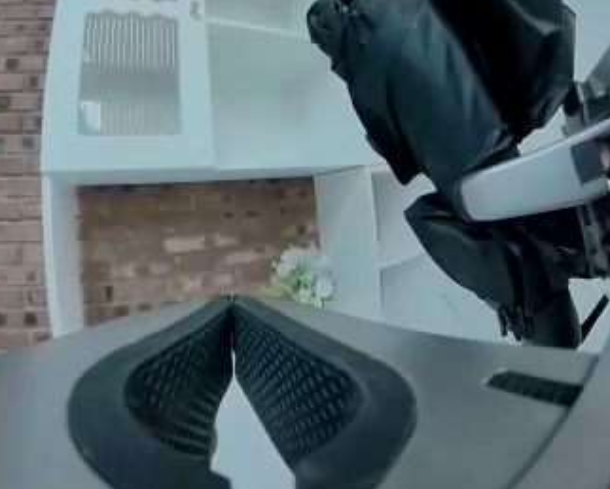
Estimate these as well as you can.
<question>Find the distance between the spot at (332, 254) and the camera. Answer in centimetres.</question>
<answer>88.5</answer>
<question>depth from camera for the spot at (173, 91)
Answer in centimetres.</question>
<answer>40.9</answer>
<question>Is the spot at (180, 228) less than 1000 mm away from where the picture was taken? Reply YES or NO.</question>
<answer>YES</answer>
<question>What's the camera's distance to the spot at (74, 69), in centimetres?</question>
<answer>30.1</answer>
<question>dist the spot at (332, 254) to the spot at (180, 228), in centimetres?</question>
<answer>44.4</answer>
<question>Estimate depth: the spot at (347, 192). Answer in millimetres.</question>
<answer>780</answer>
